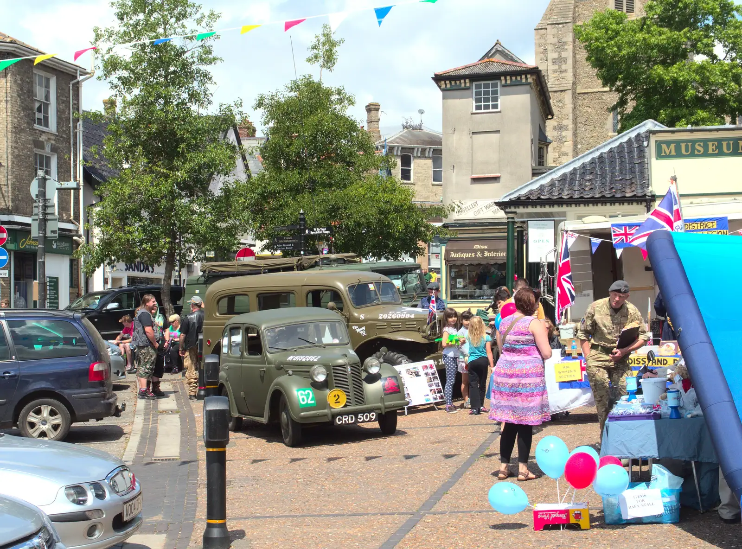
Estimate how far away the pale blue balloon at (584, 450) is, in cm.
623.0
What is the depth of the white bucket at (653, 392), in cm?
707.4
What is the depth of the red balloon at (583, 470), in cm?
617.2
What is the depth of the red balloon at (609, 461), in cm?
631.2
